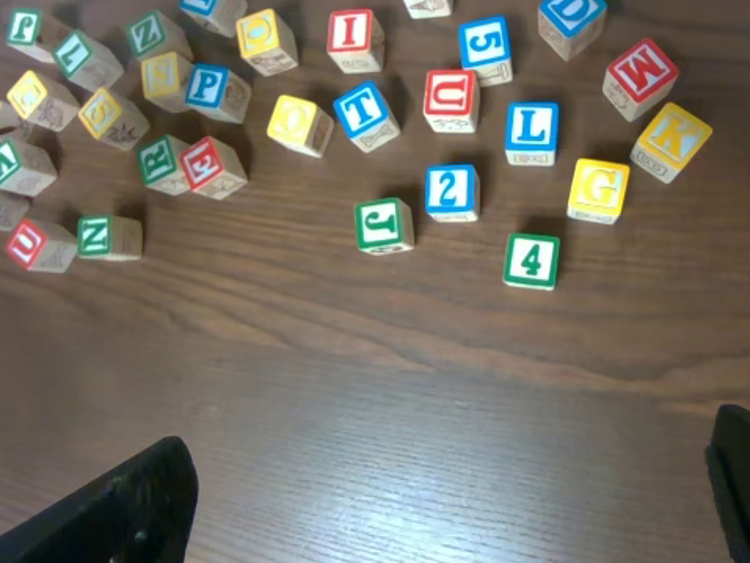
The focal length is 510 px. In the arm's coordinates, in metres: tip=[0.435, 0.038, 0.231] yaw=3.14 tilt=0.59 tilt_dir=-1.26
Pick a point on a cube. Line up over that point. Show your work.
Cube: pixel (385, 228)
Where the gripper would land: (512, 381)
Gap right in the picture: about -0.076 m
Gap up in the picture: about 0.096 m
Picture right, in the arm's axes = (cos(yaw), sin(yaw)) = (cos(3.14), sin(3.14)) = (-1.000, 0.002)
Picture up, in the arm's axes = (-sin(yaw), cos(yaw)) = (-0.002, -1.000)
Move = gap right * picture right + gap up * picture up = -0.076 * (-1.000, 0.002) + 0.096 * (-0.002, -1.000) = (0.076, -0.096) m
New position = tip + move = (0.435, 0.038) + (0.076, -0.096) = (0.511, -0.058) m
Distance to move = sqrt(0.076^2 + (-0.096)^2) = 0.122 m
Lined up already (within 0.02 m)? 0.122 >= 0.02, so no
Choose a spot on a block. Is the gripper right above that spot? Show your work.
Block: pixel (675, 137)
Where the gripper would land: (512, 381)
Gap right in the picture: about 0.096 m
Gap up in the picture: about 0.141 m
Picture right, in the arm's axes = (cos(yaw), sin(yaw)) = (cos(3.14), sin(3.14)) = (-1.000, 0.002)
Picture up, in the arm's axes = (-sin(yaw), cos(yaw)) = (-0.002, -1.000)
Move = gap right * picture right + gap up * picture up = 0.096 * (-1.000, 0.002) + 0.141 * (-0.002, -1.000) = (-0.096, -0.141) m
New position = tip + move = (0.435, 0.038) + (-0.096, -0.141) = (0.339, -0.103) m
Distance to move = sqrt((-0.096)^2 + (-0.141)^2) = 0.171 m
Lined up (within 0.02 m)? 0.171 >= 0.02, so no
